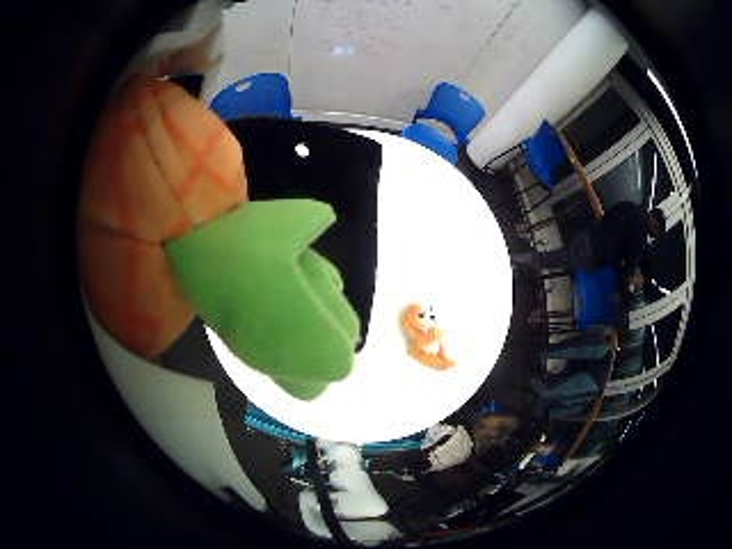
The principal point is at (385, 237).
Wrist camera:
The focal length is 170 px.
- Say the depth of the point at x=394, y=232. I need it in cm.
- 53 cm.
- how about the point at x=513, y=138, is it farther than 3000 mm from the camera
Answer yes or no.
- No.
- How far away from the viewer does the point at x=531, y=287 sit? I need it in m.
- 1.66 m.
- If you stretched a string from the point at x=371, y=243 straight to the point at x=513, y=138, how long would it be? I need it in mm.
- 2217 mm.
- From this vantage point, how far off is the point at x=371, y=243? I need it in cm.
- 20 cm.
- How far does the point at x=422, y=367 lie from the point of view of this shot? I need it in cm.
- 40 cm.
